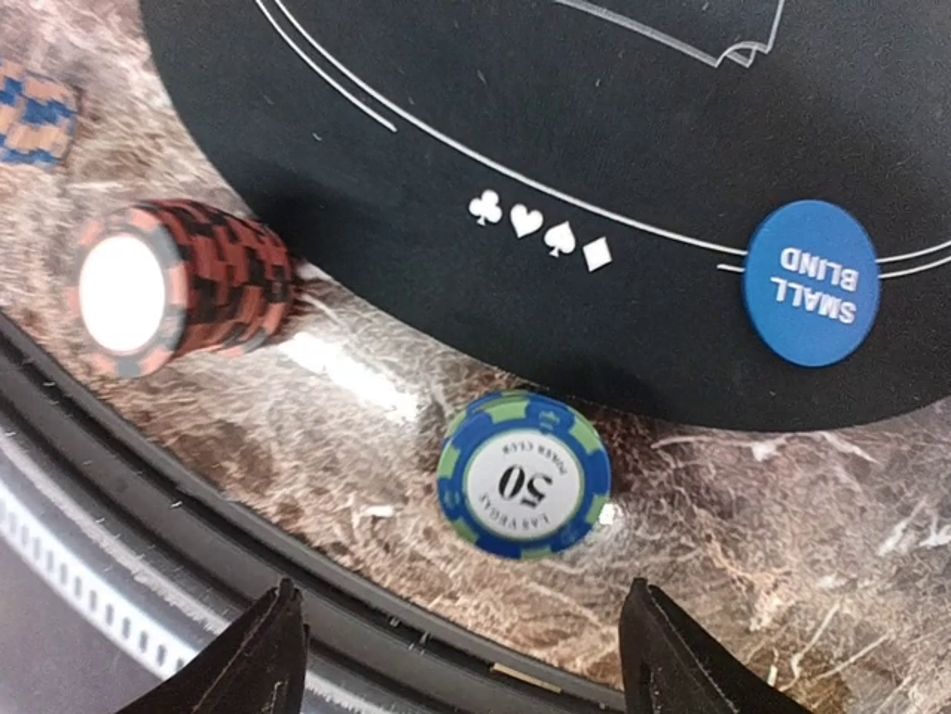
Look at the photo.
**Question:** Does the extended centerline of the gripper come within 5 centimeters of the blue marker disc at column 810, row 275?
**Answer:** nope

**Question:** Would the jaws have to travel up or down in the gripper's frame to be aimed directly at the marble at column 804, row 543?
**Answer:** down

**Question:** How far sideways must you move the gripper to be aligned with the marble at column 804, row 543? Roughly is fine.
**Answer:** right by 12 centimeters

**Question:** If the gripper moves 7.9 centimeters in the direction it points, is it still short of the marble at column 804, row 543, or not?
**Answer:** nope

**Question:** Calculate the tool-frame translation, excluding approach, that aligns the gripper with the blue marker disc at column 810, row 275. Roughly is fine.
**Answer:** right by 10 centimeters / up by 6 centimeters

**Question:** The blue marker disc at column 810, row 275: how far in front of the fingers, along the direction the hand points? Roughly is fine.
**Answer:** ~6 centimeters

